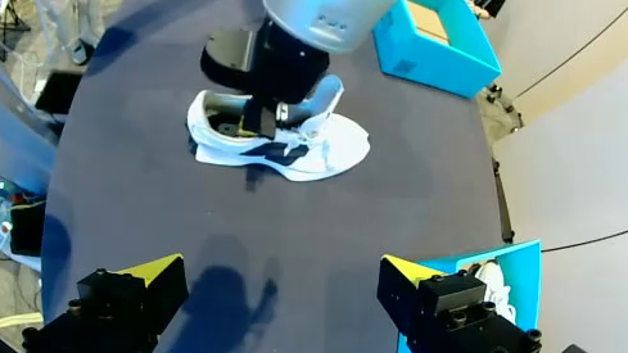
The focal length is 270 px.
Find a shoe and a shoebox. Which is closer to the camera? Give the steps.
Shoe: pixel (319, 144), depth ≈ 39.8 cm
Shoebox: pixel (459, 63), depth ≈ 48.7 cm
Comparison: 39.8 < 48.7
Closer to the camera: shoe
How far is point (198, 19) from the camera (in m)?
0.52
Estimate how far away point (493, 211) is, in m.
0.51
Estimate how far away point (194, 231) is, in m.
0.39
